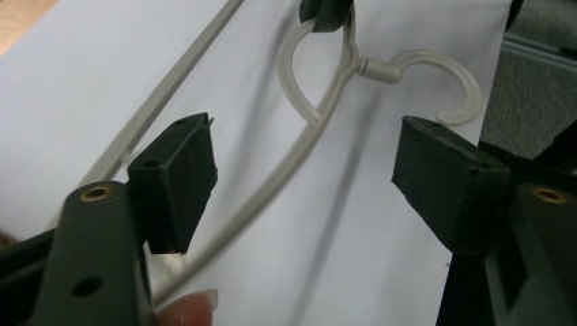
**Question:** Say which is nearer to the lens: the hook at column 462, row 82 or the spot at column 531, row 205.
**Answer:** spot at column 531, row 205

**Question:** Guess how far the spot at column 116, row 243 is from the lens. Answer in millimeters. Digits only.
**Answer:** 59

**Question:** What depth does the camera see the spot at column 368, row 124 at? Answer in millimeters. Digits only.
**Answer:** 288

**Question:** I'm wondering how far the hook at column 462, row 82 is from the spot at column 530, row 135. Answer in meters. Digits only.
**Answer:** 0.967

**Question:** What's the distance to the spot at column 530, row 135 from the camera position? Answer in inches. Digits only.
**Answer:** 39.9

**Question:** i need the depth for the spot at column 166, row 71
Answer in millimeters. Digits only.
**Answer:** 317

